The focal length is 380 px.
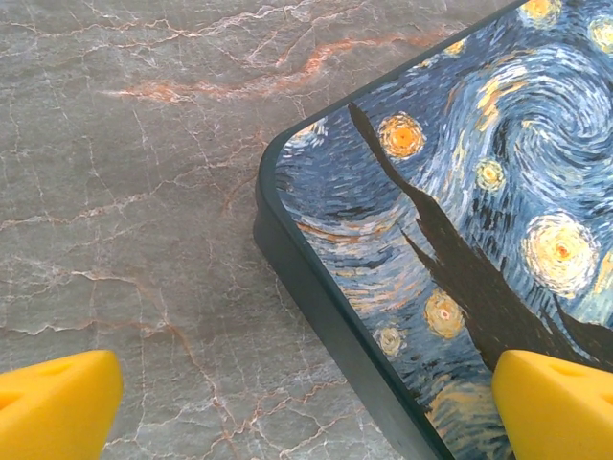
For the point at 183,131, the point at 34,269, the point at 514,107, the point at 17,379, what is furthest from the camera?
the point at 183,131

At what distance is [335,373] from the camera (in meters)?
0.158

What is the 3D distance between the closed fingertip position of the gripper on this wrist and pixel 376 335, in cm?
2.0

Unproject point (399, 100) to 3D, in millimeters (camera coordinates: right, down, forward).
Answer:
(26, -35, 101)

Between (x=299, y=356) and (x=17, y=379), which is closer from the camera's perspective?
(x=17, y=379)

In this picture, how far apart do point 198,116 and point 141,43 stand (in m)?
0.044

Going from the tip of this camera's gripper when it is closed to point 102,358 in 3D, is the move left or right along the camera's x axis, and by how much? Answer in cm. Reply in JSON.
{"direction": "left", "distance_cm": 4.8}

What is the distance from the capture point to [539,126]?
0.354 ft

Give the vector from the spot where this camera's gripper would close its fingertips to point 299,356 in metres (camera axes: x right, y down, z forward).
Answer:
(-0.002, 0.018, 0.064)

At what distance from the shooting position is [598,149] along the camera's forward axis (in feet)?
0.362

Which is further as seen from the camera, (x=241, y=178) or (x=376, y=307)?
(x=241, y=178)

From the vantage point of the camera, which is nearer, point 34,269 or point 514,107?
point 514,107

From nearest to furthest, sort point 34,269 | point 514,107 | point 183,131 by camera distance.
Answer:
point 514,107 → point 34,269 → point 183,131

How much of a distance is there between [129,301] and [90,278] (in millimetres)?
18

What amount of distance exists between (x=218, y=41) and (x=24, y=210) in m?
0.112

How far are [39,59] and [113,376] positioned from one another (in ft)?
0.479

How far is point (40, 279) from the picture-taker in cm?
14.5

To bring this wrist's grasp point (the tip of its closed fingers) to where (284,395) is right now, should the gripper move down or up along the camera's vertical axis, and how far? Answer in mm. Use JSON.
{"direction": "down", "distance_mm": 32}

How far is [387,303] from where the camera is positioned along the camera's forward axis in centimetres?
9.0

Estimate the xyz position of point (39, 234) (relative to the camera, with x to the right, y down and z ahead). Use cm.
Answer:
(-10.4, 0.1, 14.8)

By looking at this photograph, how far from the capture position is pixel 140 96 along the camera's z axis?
16.6cm

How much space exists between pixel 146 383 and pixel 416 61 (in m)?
0.147

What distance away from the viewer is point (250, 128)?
0.173m

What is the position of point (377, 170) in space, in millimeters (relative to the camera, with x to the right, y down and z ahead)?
(19, -15, 96)

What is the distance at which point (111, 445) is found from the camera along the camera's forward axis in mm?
139

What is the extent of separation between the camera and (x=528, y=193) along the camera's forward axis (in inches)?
4.05

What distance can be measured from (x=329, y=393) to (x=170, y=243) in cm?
9.1
